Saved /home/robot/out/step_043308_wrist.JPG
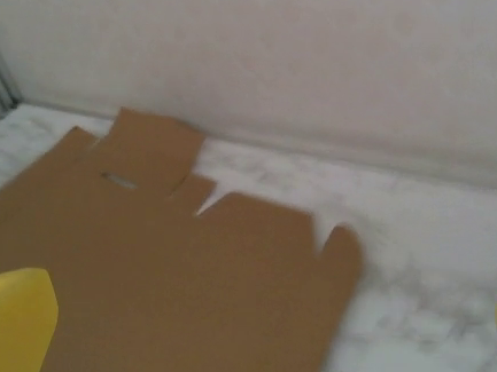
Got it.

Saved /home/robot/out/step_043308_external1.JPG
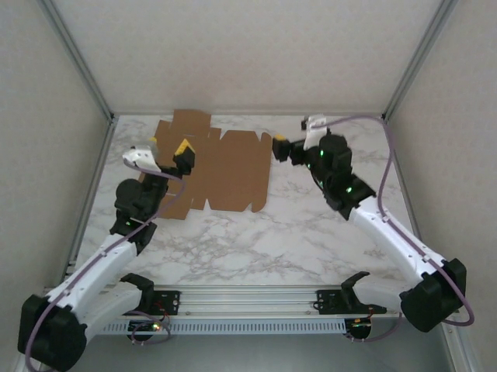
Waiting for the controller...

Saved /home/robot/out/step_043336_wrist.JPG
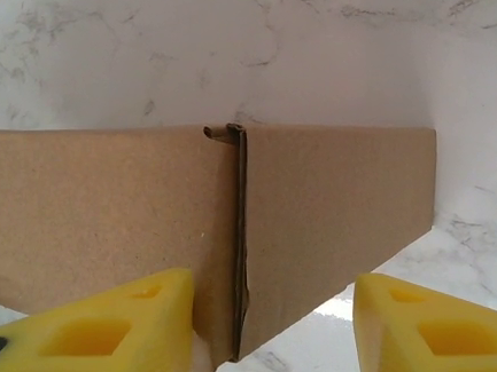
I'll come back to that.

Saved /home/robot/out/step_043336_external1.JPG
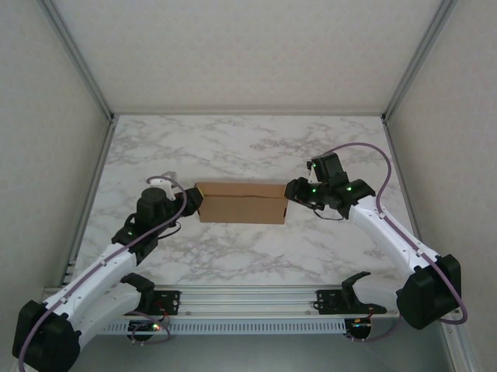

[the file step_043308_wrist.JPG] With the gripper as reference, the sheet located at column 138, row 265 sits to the left.
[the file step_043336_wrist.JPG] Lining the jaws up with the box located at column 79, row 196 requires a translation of 5 cm left and 0 cm up.
